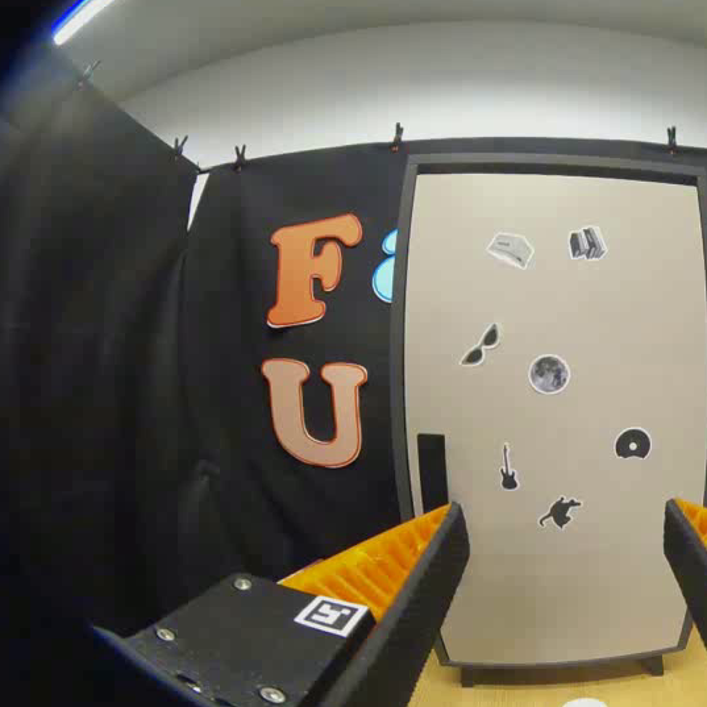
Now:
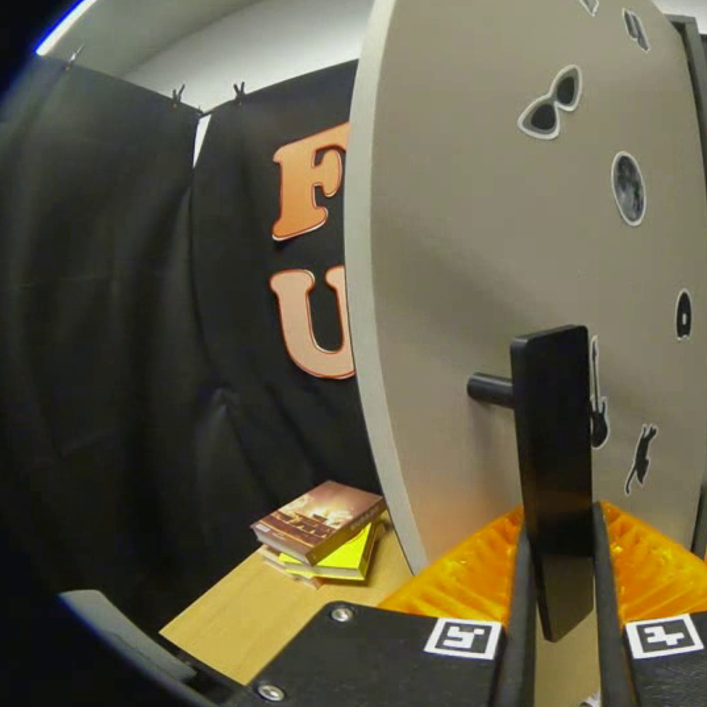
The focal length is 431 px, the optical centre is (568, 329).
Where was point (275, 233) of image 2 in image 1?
[270, 319]
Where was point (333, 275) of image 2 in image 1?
[330, 371]
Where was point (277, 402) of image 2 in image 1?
[260, 483]
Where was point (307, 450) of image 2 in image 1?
[290, 530]
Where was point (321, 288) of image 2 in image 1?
[316, 381]
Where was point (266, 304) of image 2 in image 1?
[256, 388]
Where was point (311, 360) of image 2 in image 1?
[301, 447]
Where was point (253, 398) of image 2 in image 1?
[238, 473]
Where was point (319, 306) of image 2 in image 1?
[313, 397]
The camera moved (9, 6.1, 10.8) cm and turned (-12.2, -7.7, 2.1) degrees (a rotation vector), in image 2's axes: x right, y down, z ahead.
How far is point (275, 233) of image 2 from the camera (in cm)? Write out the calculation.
Match in image 1: (270, 319)
Lens distortion: too large to triangulate
Estimated depth ≈ 82.8 cm
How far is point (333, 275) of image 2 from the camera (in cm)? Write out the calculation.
Match in image 1: (330, 371)
Lens distortion: too large to triangulate
Estimated depth ≈ 82.5 cm
